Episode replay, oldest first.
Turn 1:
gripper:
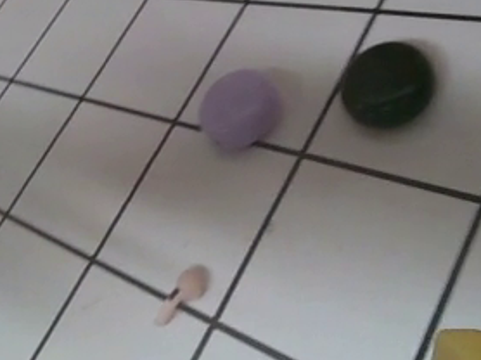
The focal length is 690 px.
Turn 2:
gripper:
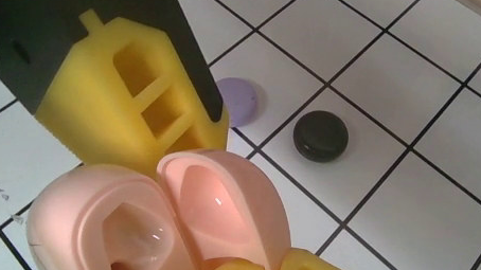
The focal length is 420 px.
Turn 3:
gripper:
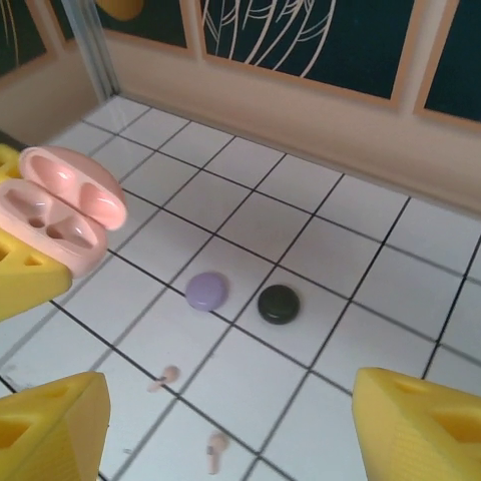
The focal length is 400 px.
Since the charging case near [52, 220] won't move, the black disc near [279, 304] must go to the left in the image to meet it.
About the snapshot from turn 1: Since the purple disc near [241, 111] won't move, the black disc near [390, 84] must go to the left in the image to meet it.
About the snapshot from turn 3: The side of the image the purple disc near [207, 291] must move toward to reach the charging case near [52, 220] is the left.
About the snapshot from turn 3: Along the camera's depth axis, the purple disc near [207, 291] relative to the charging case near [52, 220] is farther.
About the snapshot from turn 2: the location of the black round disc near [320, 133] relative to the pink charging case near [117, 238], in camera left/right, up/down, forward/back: 0.077 meters to the right, 0.014 meters up and 0.293 meters forward
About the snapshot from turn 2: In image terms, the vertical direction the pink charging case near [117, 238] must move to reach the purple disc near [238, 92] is up.
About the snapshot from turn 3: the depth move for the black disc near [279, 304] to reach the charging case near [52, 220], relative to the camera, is closer
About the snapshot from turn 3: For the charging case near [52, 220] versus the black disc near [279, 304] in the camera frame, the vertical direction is up.
